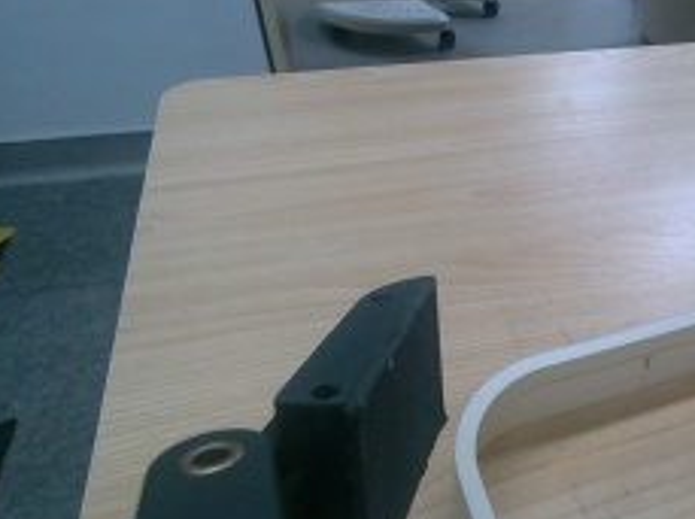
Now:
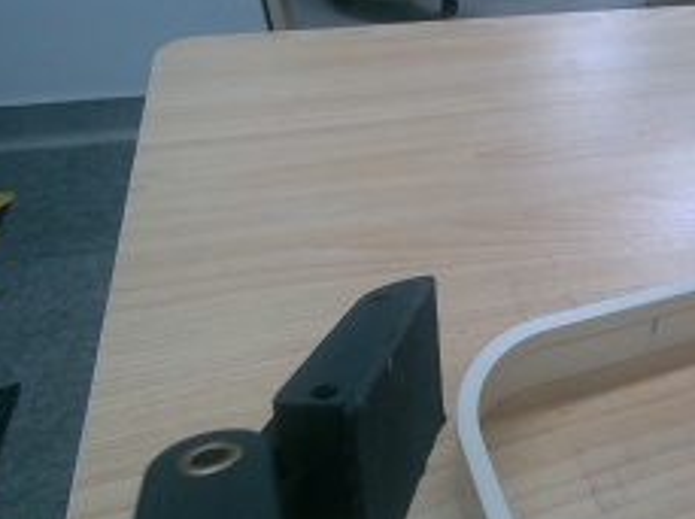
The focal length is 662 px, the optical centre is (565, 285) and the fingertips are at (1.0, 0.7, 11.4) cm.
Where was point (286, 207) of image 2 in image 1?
[289, 247]
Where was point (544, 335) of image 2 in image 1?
[543, 371]
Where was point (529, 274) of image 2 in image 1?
[526, 311]
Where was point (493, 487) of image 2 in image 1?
out of view
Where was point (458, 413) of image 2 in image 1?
[456, 448]
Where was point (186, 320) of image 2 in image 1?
[191, 359]
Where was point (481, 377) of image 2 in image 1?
[479, 413]
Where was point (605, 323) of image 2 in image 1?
[601, 359]
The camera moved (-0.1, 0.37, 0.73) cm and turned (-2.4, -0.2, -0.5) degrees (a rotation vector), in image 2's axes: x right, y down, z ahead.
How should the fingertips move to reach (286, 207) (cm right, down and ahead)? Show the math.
In image 1: (289, 247)
Lens distortion: small
With the camera's turn undone = (289, 247) rotated by (2.4, 0.2, 0.5) degrees = (291, 217)
Disparity in y = 217 - 207 = 10 px
Pixels from centre = 217 - 285 = -68 px
Depth = (focal length * move down - pixels from centre * move ahead) / disparity = (662 * 0.37 - (-68) * 0.73) / 10 = (244.94 - (-49.64)) / 10 = 294.58 / 10 = 29.5 cm
Right of the camera = (x - centre x) * depth / focal length = (286 - 565) * 29.5 / 662 = -12.4 cm
Down from the camera = (y - centre y) * depth / focal length = (207 - 285) * 29.5 / 662 = -3.5 cm
From the fingertips = (right, down, depth) - fingertips = (-12.4, -3.5, 29.5) - (1.0, 0.7, 11.4) = (-13.4, -4.2, 18.1) cm
Would the fingertips close on that exact spot? no
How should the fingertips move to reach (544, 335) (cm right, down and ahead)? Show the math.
In image 1: (543, 371)
Lens distortion: small
With the camera's turn undone = (543, 371) rotated by (2.4, 0.2, 0.5) degrees = (545, 343)
Disparity in y = 343 - 335 = 8 px, too small to triangulate
Depth by eye ≈ 21.1 cm
Right of the camera = (x - centre x) * depth / focal length = (544 - 565) * 21.1 / 662 = -0.7 cm
Down from the camera = (y - centre y) * depth / focal length = (335 - 285) * 21.1 / 662 = 1.6 cm
From the fingertips = (right, down, depth) - fingertips = (-0.7, 1.6, 21.1) - (1.0, 0.7, 11.4) = (-1.7, 0.9, 9.7) cm
Would the fingertips close on that exact spot? no
